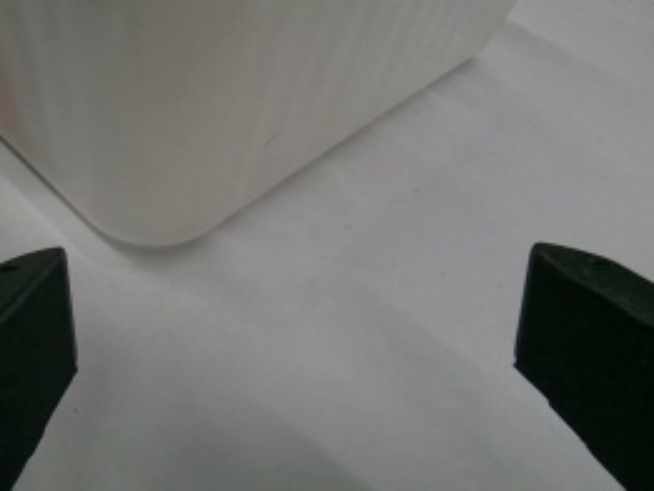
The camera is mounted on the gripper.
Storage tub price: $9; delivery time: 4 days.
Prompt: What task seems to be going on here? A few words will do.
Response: Unclear; the open gripper isn't holding anything

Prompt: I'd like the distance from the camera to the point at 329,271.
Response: 7in

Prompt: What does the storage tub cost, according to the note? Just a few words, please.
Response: $9

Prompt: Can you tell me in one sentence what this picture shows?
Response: A close-up from a gripper's camera shows two dark jaws at the sides and the rounded lower corner of a pale, faintly ribbed object on a white surface.

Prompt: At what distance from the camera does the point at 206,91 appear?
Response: 4in

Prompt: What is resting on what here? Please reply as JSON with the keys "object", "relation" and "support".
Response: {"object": "pale ribbed container-like object", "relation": "on", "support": "white surface"}

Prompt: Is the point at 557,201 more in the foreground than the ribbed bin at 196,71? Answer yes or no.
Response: no

